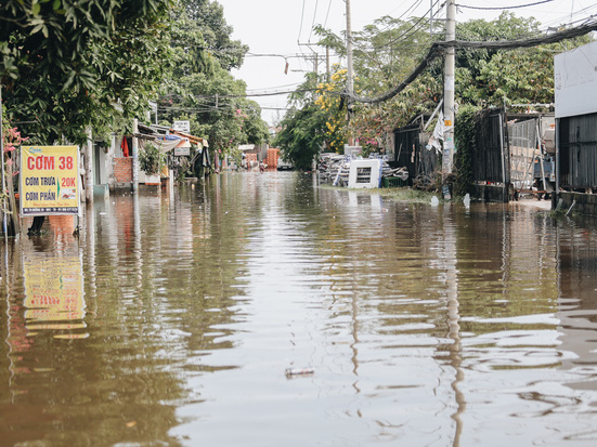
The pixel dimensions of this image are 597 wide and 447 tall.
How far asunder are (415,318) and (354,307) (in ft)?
2.83

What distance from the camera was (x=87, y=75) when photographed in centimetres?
1042

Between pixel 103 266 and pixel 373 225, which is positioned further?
pixel 373 225

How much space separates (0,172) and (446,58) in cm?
1735

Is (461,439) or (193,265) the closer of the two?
(461,439)

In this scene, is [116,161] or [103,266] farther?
[116,161]

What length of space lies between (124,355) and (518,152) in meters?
22.4

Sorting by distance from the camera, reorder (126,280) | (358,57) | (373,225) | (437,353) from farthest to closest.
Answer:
(358,57), (373,225), (126,280), (437,353)

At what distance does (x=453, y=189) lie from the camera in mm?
29704

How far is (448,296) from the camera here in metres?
9.40

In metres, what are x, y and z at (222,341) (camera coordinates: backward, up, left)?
(-7.27, -1.04, 0.67)

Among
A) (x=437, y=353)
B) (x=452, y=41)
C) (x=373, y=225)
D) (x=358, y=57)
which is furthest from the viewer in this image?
(x=358, y=57)

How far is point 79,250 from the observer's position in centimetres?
1465

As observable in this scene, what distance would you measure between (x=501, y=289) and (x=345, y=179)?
32.3m

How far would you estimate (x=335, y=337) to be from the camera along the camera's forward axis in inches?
291

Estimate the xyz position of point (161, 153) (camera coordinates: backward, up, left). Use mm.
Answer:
(-44229, 3781, 7329)

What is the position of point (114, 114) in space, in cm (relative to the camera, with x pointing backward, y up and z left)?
(-1789, 238, 400)

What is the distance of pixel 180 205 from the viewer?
2892cm

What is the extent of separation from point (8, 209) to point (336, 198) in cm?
1634

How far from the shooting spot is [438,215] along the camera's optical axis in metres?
21.9

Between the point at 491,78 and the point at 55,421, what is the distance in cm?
3562

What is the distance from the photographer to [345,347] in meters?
7.00

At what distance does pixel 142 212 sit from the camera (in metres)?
25.2
